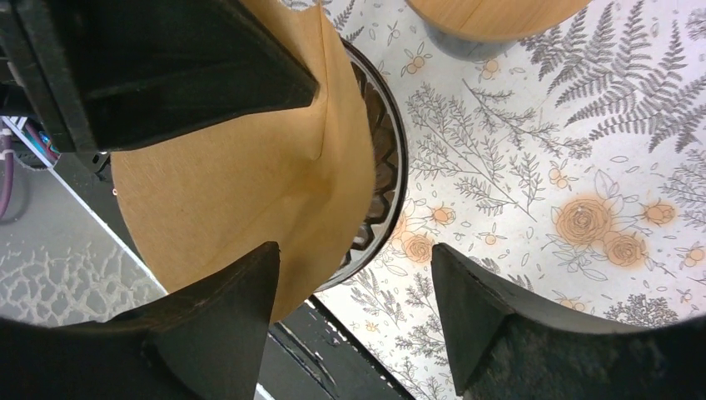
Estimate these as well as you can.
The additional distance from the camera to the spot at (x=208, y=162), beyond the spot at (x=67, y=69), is 0.072 m.
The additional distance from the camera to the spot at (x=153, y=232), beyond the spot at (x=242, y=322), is 0.044 m.
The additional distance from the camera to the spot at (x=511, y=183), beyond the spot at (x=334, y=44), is 0.194 m.
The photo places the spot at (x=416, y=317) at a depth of 0.354 m.
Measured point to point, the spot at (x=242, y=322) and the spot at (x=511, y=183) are 0.274 m apart.
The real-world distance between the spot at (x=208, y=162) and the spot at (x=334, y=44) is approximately 0.075 m.
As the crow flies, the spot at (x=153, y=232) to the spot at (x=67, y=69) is 0.079 m.
